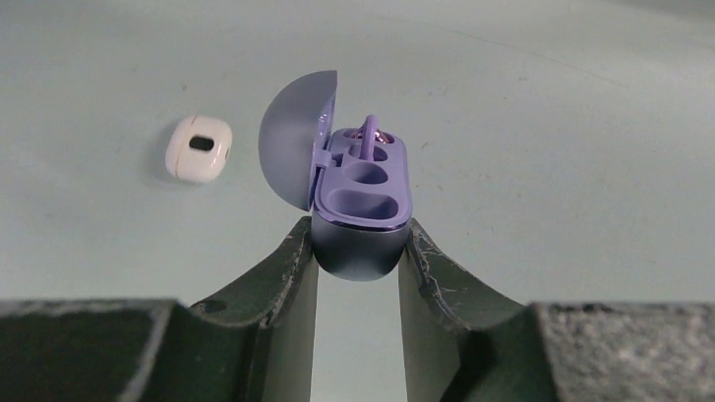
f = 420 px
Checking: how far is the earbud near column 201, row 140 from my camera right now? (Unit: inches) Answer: 12.8 inches.
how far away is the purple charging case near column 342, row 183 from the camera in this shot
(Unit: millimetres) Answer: 120 millimetres.
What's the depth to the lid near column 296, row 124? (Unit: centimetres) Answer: 11.3 centimetres.
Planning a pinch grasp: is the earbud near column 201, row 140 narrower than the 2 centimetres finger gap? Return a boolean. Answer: False
